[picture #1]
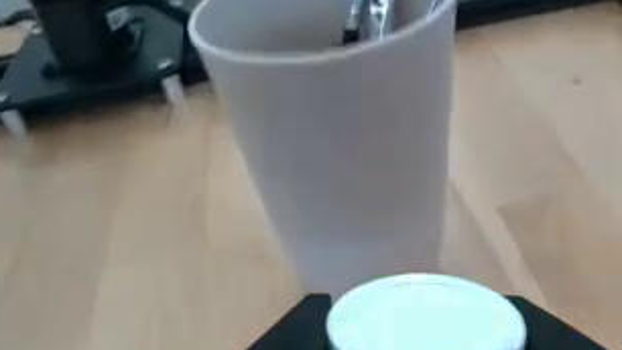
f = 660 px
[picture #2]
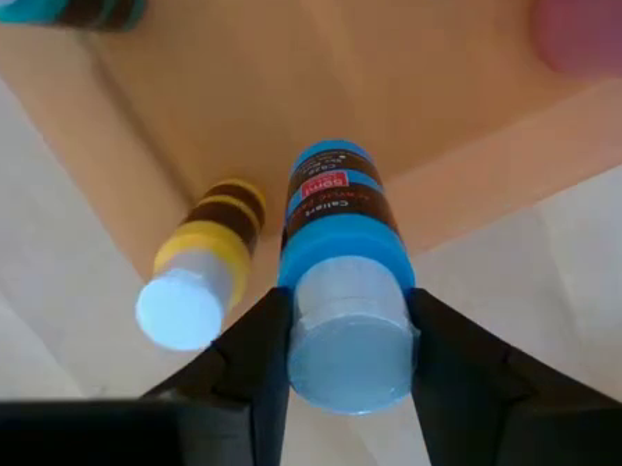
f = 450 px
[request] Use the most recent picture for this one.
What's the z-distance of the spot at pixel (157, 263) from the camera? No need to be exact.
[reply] It's roughly 6 in from the lens.
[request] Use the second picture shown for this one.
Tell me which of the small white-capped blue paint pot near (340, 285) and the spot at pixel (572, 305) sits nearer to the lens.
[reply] The small white-capped blue paint pot near (340, 285) is nearer the lens.
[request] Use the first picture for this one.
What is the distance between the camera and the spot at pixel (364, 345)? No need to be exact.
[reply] It's about 3 in away.
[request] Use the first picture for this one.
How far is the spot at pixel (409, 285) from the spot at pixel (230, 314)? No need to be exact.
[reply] approx 8 in
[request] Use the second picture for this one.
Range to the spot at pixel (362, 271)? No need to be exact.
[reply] The depth is 4 in.
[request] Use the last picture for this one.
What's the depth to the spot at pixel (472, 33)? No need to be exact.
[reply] It's 8 in away.
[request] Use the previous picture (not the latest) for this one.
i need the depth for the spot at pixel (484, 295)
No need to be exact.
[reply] It's roughly 4 in from the lens.
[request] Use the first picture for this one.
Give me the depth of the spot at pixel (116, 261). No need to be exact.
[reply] I'd estimate 13 in.
